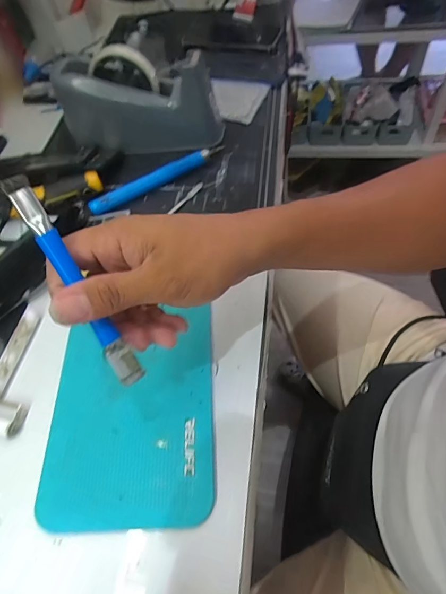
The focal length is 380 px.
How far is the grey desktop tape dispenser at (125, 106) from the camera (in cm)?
49.0
